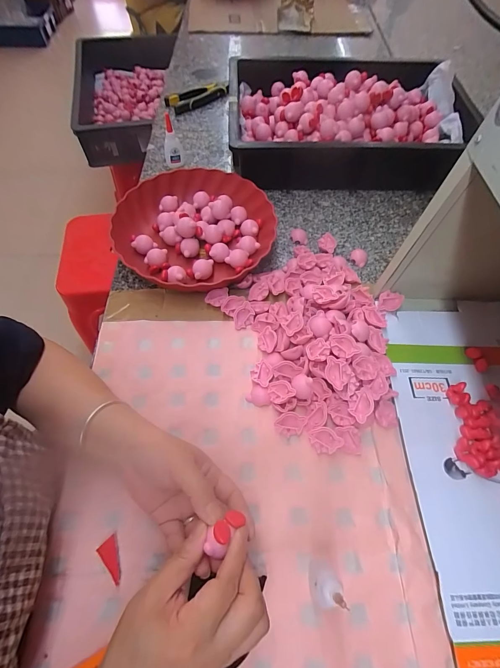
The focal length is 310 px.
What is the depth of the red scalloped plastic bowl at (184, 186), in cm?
48.7
